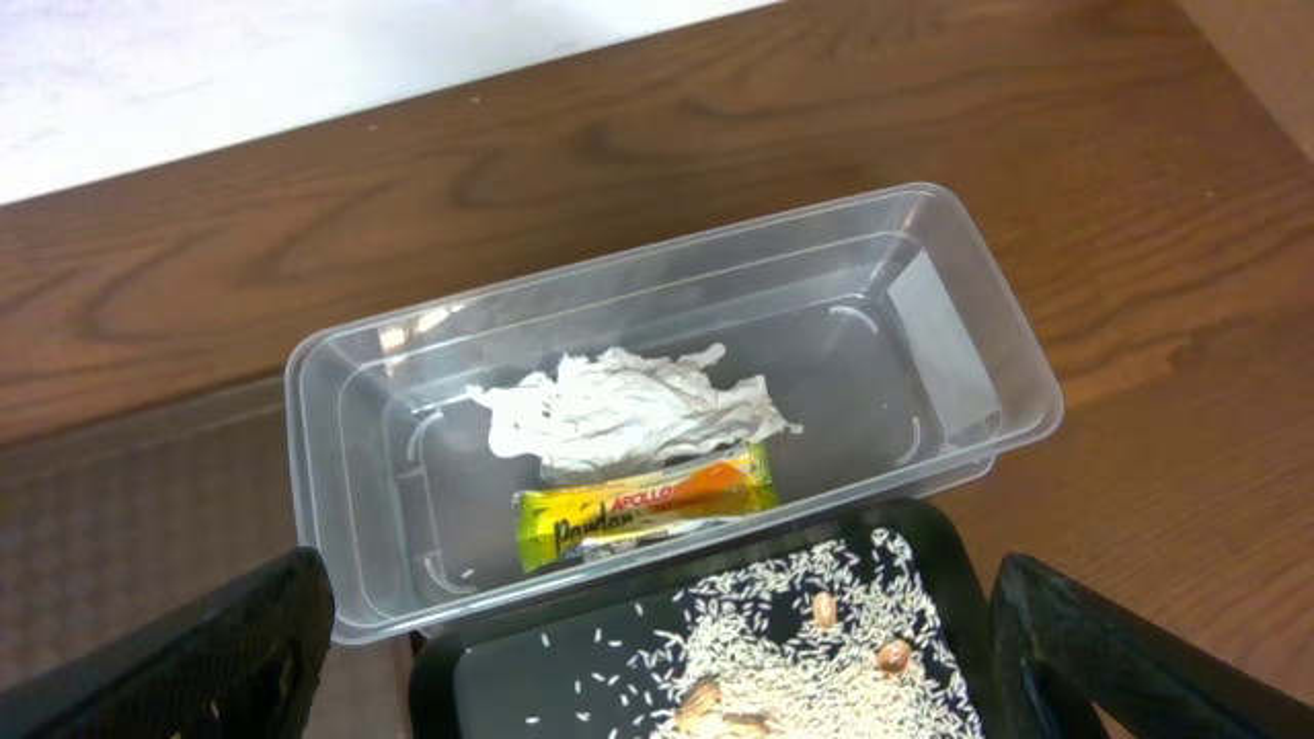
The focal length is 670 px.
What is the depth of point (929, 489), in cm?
37.2
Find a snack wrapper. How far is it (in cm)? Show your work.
Location: (586, 522)
Edge pixels: (517, 534), (770, 479)
Span in pixels = sqrt((770 - 517)^2 + (534 - 479)^2) = 259 px
Actual span: about 13.5 cm
Depth = focal length * actual span / span in pixels = 670 * 13.5 / 259 = 34.9 cm
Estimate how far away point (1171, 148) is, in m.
0.470
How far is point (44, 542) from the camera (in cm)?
35.7
